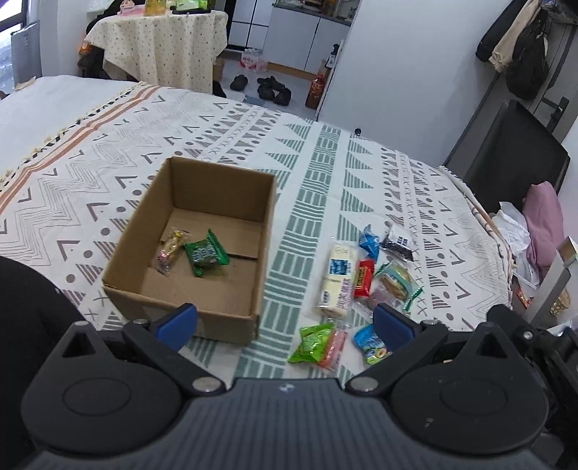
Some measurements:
Of pixel (458, 395) and pixel (207, 183), the camera is closer to pixel (458, 395).
Looking through the camera, pixel (327, 333) is about 29.7 cm away.
The distance from pixel (186, 209) to pixel (178, 154) is 17.3 cm.
A string stretched from pixel (458, 395) to pixel (461, 184) would measure 82.3 cm.
